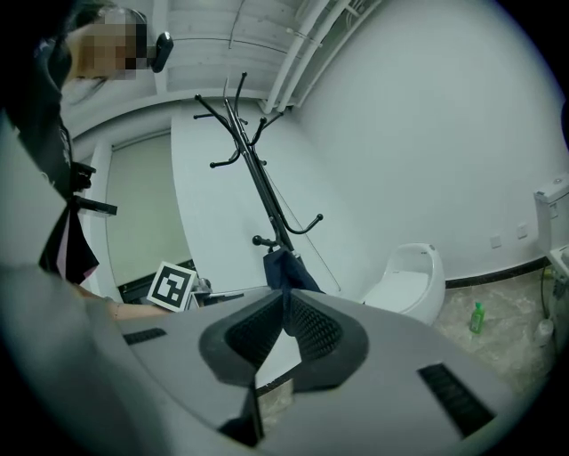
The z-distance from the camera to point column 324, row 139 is 141.0 cm.
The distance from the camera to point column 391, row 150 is 89.6 cm.
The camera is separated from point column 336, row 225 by 129.9 cm.
